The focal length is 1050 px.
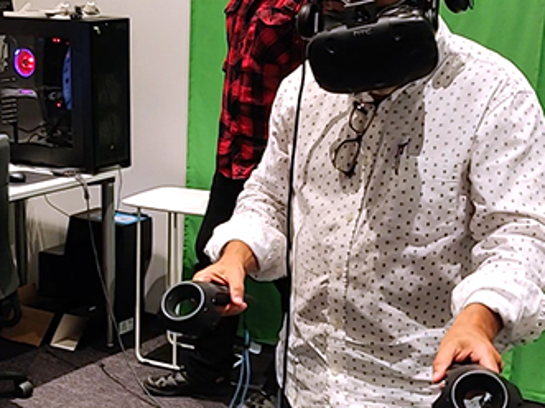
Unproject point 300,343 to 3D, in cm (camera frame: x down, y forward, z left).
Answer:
(21, 160, -4)

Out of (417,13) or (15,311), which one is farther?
(15,311)

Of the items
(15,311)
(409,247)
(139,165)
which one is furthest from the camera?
(139,165)

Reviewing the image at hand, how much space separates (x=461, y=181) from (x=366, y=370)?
294mm

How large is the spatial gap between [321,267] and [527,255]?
1.00ft

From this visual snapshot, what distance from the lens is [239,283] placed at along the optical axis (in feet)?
4.96

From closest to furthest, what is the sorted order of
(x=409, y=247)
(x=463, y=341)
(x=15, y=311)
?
(x=463, y=341) → (x=409, y=247) → (x=15, y=311)

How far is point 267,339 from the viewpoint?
407 cm

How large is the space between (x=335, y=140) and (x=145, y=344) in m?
2.68

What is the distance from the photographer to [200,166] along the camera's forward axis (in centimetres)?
413

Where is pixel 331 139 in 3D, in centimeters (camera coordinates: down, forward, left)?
(-9, 156, -8)

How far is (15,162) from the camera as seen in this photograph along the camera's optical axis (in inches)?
154

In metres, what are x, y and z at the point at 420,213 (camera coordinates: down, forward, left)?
(0.01, 1.47, -0.20)

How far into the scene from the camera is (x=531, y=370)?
3562 millimetres

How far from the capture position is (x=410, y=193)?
4.84ft

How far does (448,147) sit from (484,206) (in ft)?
0.31

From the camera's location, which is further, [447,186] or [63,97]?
[63,97]

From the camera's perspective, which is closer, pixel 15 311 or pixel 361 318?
pixel 361 318

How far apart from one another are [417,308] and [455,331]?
0.68 ft

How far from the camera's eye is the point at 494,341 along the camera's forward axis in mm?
1332

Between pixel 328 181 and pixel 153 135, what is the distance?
2774 millimetres

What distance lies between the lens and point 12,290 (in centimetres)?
320

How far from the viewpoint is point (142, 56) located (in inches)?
166
